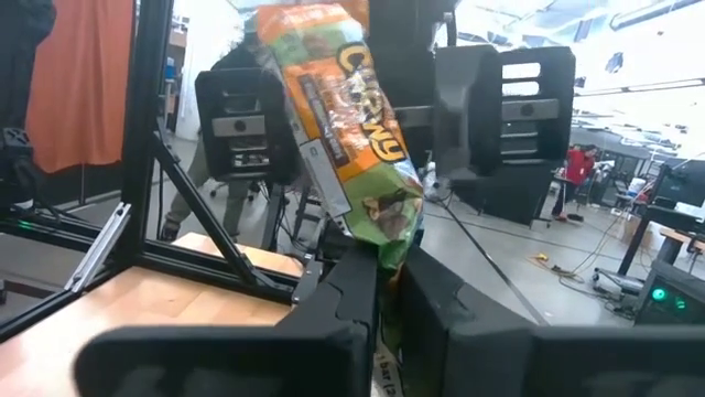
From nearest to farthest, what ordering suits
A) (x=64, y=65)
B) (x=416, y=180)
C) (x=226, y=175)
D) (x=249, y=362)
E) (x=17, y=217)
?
(x=249, y=362) → (x=416, y=180) → (x=226, y=175) → (x=17, y=217) → (x=64, y=65)

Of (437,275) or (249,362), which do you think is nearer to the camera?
(249,362)

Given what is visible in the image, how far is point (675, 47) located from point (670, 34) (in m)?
0.156

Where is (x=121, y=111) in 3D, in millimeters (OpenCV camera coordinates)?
(-1859, -686, 2882)

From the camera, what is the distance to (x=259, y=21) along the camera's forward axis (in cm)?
9.7

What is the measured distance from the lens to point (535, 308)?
2854 millimetres

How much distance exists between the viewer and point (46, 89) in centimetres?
227.7

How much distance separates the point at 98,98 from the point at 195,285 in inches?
107.71

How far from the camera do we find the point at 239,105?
19.2cm

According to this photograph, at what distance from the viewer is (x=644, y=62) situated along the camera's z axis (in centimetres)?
411.7

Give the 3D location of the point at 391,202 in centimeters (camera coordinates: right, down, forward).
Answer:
(1.0, 0.1, 9.5)

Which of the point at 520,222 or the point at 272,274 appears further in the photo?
the point at 520,222

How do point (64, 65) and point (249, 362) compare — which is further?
point (64, 65)

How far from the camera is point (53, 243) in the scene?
24.04 inches

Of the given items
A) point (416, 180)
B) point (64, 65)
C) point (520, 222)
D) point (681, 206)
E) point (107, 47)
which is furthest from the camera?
point (520, 222)

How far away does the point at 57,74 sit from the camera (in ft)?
7.614

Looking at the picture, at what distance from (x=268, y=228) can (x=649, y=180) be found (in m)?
3.665

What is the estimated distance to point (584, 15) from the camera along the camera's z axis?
4348 millimetres

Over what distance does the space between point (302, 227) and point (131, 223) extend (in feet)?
7.419

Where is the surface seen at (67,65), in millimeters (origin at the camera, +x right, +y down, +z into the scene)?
(-1882, -868, 2360)

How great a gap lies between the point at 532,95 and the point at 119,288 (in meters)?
0.610

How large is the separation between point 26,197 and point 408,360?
80.2cm

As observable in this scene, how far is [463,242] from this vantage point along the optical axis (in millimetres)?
4102
